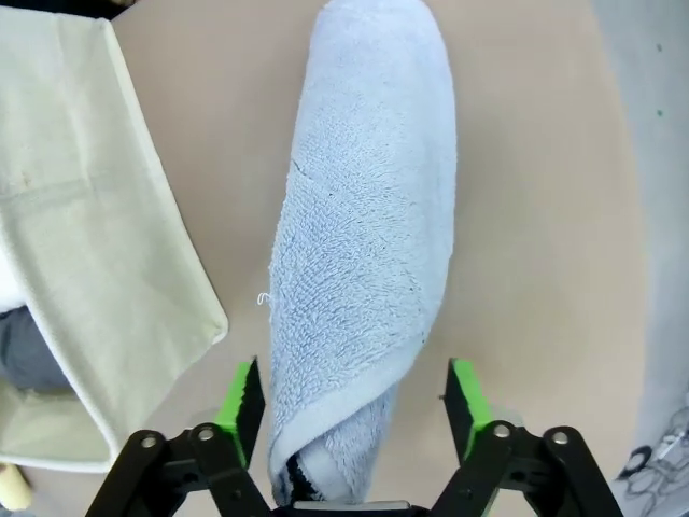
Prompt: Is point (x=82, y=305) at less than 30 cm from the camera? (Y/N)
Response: Y

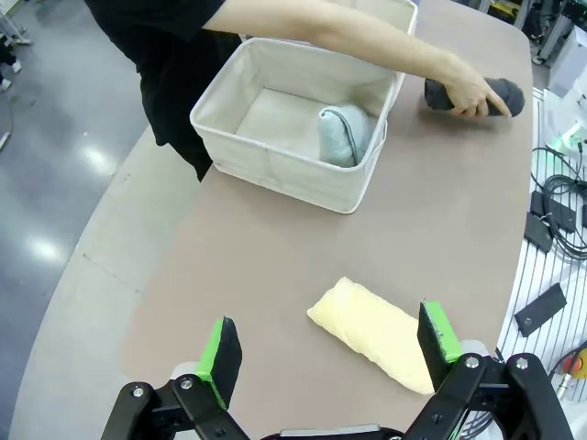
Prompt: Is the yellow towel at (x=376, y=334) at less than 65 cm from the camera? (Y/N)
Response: Y

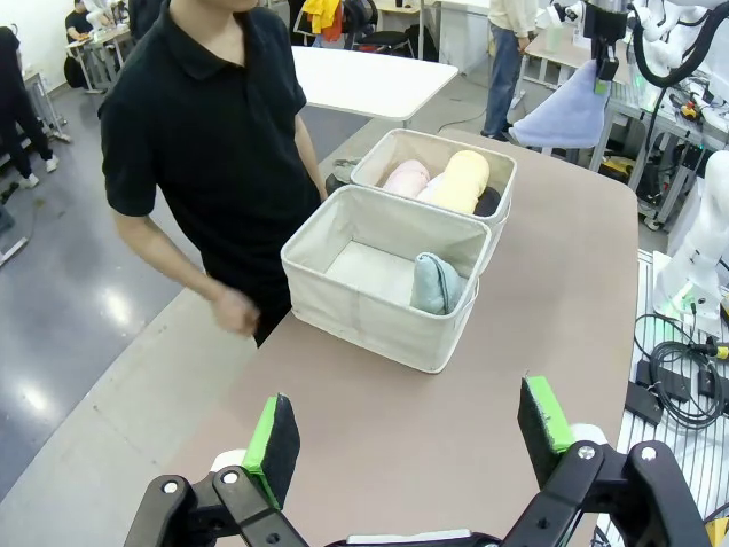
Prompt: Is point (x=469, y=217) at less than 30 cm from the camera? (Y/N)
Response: N

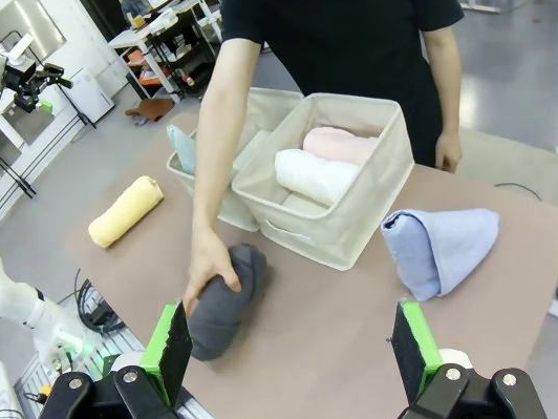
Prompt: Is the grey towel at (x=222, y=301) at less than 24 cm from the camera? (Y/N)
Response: N

